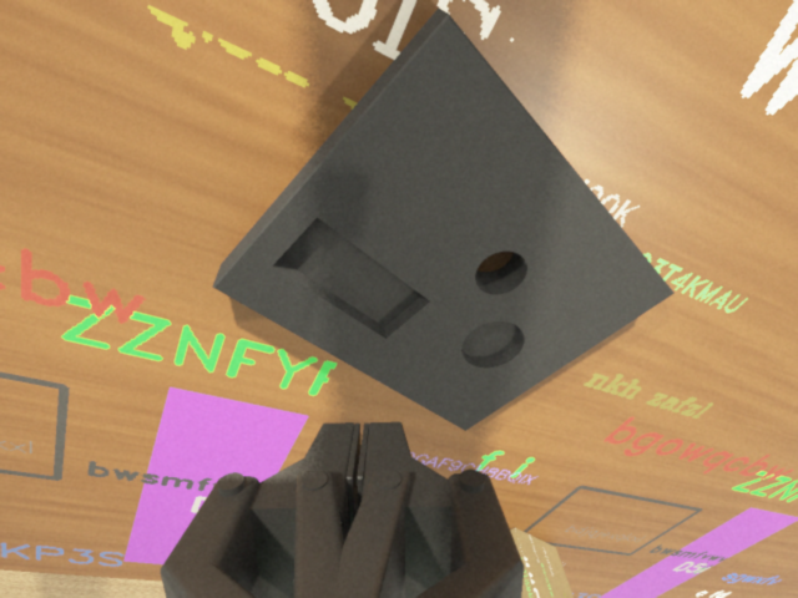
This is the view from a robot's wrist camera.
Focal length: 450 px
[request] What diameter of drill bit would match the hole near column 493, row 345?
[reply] about 2 cm
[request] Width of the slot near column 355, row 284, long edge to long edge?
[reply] about 2 cm
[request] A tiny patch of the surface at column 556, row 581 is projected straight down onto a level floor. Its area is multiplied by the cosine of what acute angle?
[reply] about 90°
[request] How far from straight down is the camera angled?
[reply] about 38°
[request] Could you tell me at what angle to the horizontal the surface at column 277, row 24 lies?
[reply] about 0°
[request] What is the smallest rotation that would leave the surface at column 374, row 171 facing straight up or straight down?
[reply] about 0°
